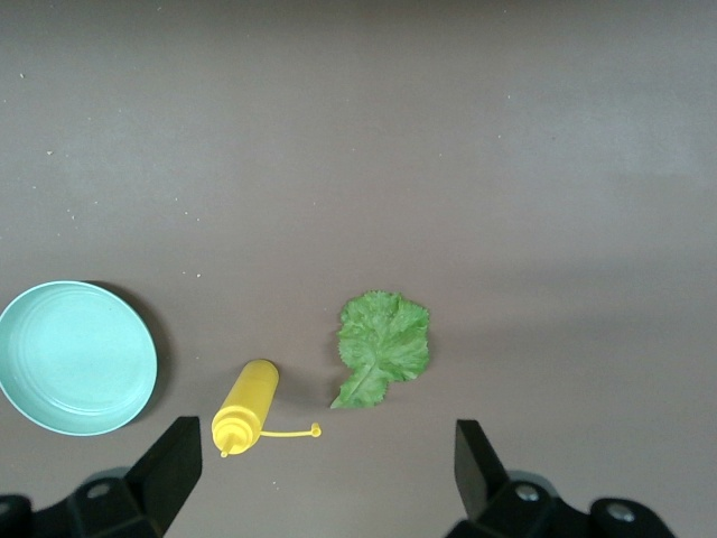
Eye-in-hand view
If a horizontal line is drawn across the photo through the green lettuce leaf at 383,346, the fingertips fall below it.
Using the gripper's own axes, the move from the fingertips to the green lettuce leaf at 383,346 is 0.042 meters to the right, 0.077 meters down and 0.368 meters forward.
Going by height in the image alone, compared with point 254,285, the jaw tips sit lower.
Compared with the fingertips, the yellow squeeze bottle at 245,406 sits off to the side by 0.101 meters to the left.
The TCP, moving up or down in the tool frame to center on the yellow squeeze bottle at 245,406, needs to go 0.104 meters down.
